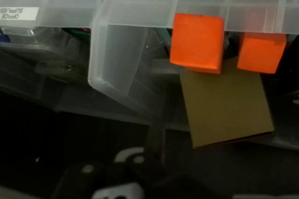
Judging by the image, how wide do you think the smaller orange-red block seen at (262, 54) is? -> 37mm
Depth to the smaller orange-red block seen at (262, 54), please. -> 252mm
